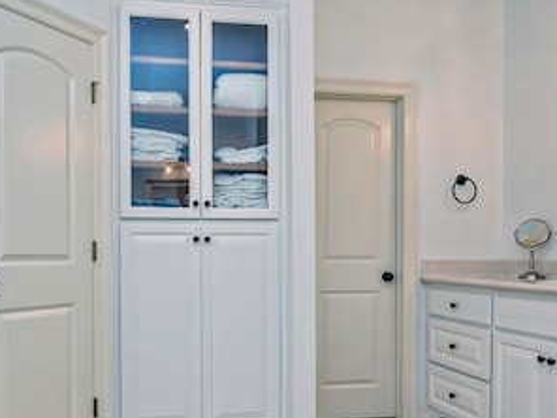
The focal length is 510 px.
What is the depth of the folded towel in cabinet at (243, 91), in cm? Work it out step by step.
Edge pixels: (214, 92), (267, 92)
Real size ≈ 26.8 cm
Apparent size = 267 − 214 = 53 px
Depth = focal length × real size ÷ apparent size = 510 × 26.8 ÷ 53 = 257.9 cm
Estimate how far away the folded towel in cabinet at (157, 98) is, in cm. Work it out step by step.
Edge pixels: (130, 98), (183, 100)
Real size ≈ 25.9 cm
Apparent size = √((183 − 130)² + (100 − 98)²) = 53 px
Depth = focal length × real size ÷ apparent size = 510 × 25.9 ÷ 53 = 249.2 cm
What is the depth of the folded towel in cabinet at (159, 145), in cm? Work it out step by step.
Edge pixels: (130, 143), (188, 148)
Real size ≈ 28.1 cm
Apparent size = √((188 − 130)² + (148 − 143)²) = 58 px
Depth = focal length × real size ÷ apparent size = 510 × 28.1 ÷ 58 = 247.1 cm
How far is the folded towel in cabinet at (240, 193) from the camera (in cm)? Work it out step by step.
Edge pixels: (213, 192), (268, 191)
Real size ≈ 27.7 cm
Apparent size = √((268 − 213)² + (192 − 191)²) = 55 px
Depth = focal length × real size ÷ apparent size = 510 × 27.7 ÷ 55 = 256.9 cm
